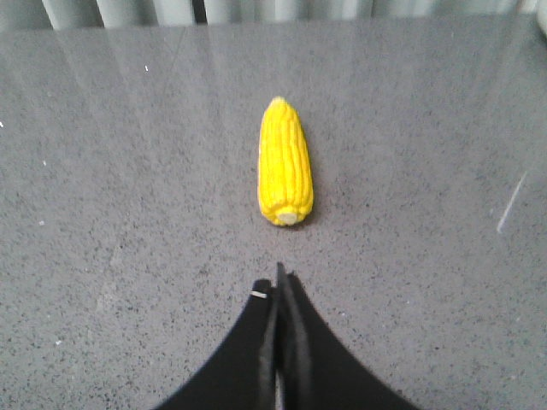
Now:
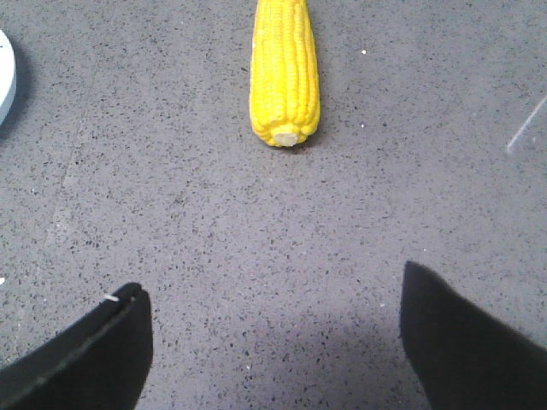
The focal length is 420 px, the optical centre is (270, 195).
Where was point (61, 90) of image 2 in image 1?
[109, 193]
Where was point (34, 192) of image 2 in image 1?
[87, 271]
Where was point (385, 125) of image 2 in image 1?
[367, 205]
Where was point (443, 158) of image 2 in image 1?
[417, 229]
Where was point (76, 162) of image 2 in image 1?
[121, 246]
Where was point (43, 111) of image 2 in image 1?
[94, 209]
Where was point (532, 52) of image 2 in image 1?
[483, 145]
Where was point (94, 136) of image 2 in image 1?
[135, 225]
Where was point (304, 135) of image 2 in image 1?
[302, 214]
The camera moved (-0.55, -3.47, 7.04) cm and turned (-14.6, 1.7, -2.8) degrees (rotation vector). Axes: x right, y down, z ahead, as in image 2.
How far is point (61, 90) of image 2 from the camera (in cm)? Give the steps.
In image 1: (109, 193)
Lens distortion: small
Without the rotation = (109, 193) rotated by (14.6, -1.7, 2.8) degrees = (91, 74)
Disparity in x = 91 - 61 = 30 px
Pixels from centre = 91 - 270 = -179 px
Depth = (focal length * move right - pixels from centre * move ahead) / disparity = (420 * (-0.55) - (-179) * 7.04) / 30 = (-231 - (-1260.16)) / 30 = 1029.16 / 30 = 34.3 cm
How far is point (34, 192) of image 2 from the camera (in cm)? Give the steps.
In image 1: (87, 271)
Lens distortion: small
Without the rotation = (87, 271) rotated by (14.6, -1.7, 2.8) degrees = (73, 154)
Disparity in x = 73 - 34 = 39 px
Pixels from centre = 73 - 270 = -197 px
Depth = (focal length * move right - pixels from centre * move ahead) / disparity = (420 * (-0.55) - (-197) * 7.04) / 39 = (-231 - (-1386.88)) / 39 = 1155.88 / 39 = 29.6 cm
